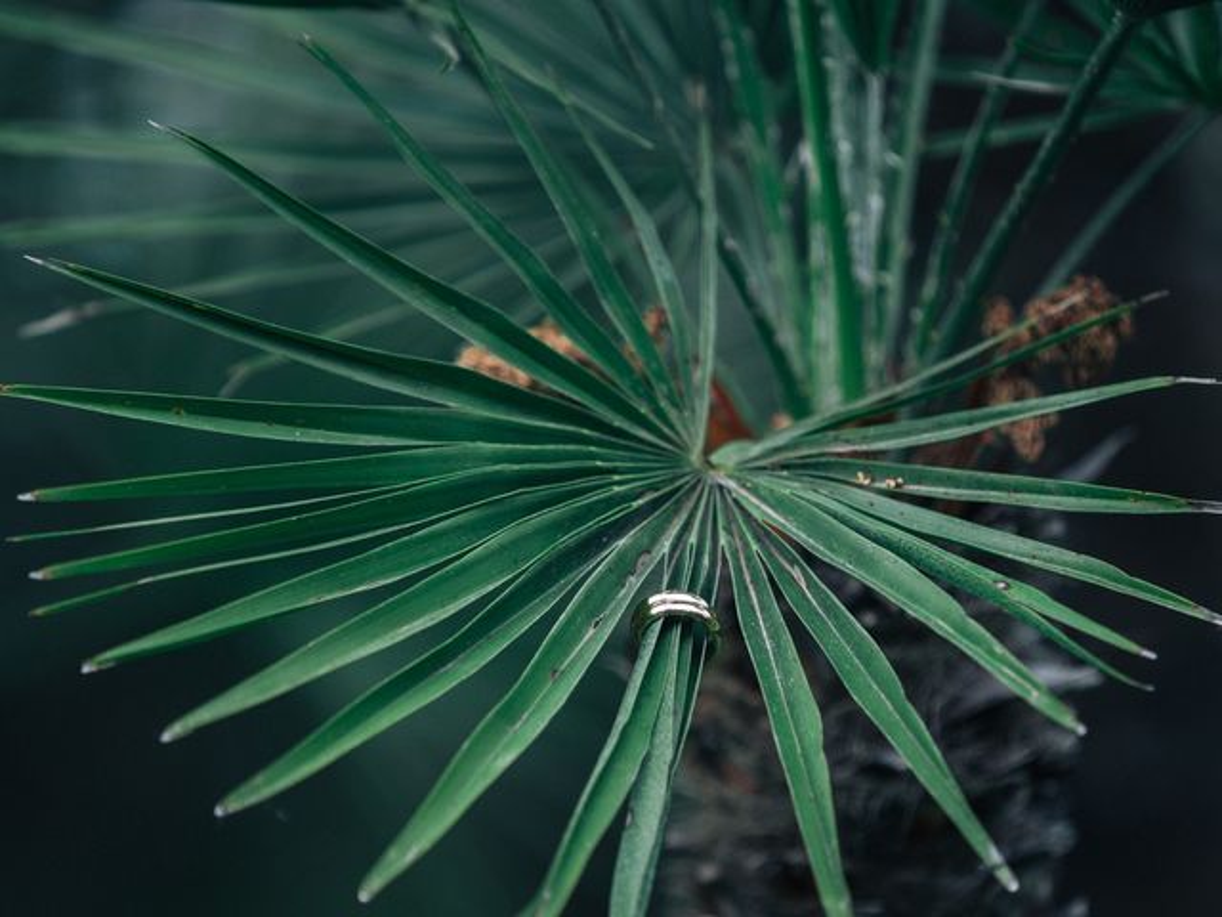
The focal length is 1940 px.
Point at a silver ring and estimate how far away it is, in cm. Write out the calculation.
Location: (676, 610)
Opposite edges: (636, 610), (716, 619)
Apparent span = √((716 - 636)² + (619 - 610)²) = 81 px
Physical span ≈ 2.2 cm
Depth = focal length · physical span / apparent span = 1940 · 2.2 / 81 = 52.7 cm
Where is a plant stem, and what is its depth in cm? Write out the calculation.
Location: (1033, 186)
Opposite edges: (934, 354), (1125, 14)
Apparent span = √((1125 - 934)² + (354 - 14)²) = 390 px
Physical span ≈ 12.0 cm
Depth = focal length · physical span / apparent span = 1940 · 12.0 / 390 = 59.7 cm
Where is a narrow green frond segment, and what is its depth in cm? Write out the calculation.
Location: (354, 470)
Opposite edges: (27, 493), (657, 459)
Apparent span = √((657 - 27)² + (493 - 459)²) = 631 px
Physical span ≈ 17.6 cm
Depth = focal length · physical span / apparent span = 1940 · 17.6 / 631 = 54.1 cm
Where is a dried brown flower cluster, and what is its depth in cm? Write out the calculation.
Location: (1054, 358)
Opposite edges: (999, 434), (1100, 281)
Apparent span = √((1100 - 999)² + (434 - 281)²) = 183 px
Physical span ≈ 6.1 cm
Depth = focal length · physical span / apparent span = 1940 · 6.1 / 183 = 64.7 cm
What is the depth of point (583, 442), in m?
0.570
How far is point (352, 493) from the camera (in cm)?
53.6
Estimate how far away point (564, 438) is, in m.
0.567
